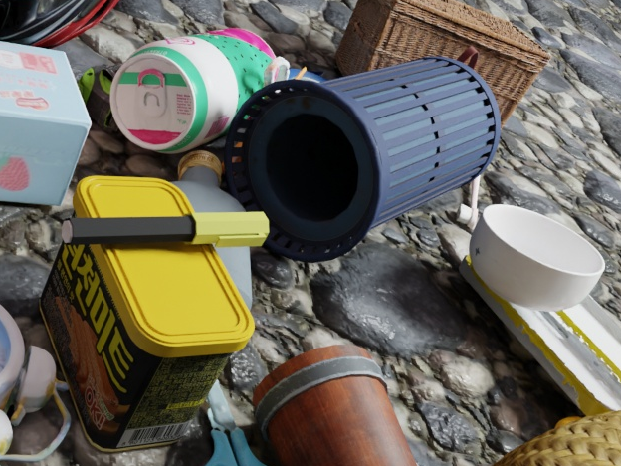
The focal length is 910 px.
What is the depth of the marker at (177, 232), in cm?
50.6
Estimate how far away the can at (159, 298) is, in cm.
53.7
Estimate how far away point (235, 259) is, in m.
0.644
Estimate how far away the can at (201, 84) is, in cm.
75.9
